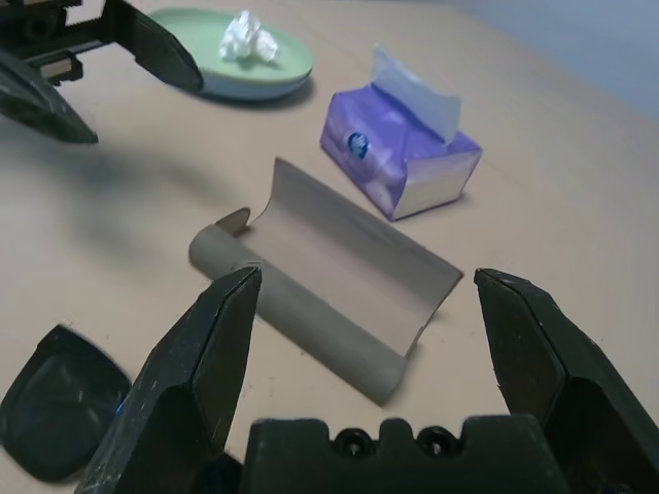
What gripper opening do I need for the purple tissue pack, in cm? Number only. 10.2
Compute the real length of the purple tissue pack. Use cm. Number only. 14.5
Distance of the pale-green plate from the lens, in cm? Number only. 49.3
